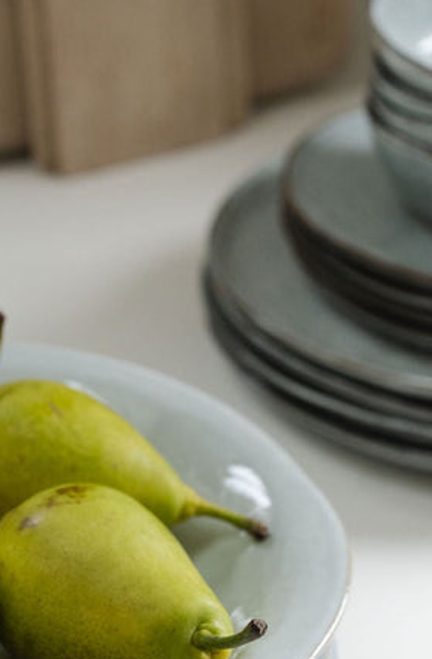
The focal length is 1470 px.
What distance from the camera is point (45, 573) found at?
44 centimetres

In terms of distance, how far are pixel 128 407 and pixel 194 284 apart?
0.26 meters

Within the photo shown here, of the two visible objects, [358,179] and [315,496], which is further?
[358,179]

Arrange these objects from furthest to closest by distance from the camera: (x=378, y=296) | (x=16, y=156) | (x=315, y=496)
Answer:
(x=16, y=156)
(x=378, y=296)
(x=315, y=496)

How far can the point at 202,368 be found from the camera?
2.43 ft

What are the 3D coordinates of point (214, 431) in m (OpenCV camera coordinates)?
(0.00, 0.04, 0.55)

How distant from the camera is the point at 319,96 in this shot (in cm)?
105

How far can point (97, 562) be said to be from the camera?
0.44m

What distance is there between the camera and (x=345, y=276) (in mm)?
705

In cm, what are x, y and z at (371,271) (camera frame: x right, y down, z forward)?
(7, -3, 69)

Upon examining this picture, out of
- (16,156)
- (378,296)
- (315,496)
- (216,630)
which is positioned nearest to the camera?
(216,630)

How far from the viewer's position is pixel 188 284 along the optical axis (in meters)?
0.82

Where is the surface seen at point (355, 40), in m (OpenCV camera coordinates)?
(0.11, -0.22, 1.12)

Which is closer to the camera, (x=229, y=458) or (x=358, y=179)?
(x=229, y=458)

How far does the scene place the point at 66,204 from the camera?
0.90 meters

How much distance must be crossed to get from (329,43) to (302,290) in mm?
345

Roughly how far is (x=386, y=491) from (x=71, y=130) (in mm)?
369

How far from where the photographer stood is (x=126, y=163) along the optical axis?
3.10 feet

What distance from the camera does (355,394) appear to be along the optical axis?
66 cm

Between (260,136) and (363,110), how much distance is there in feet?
0.40

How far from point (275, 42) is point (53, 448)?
58 cm

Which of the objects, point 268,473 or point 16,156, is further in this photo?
point 16,156
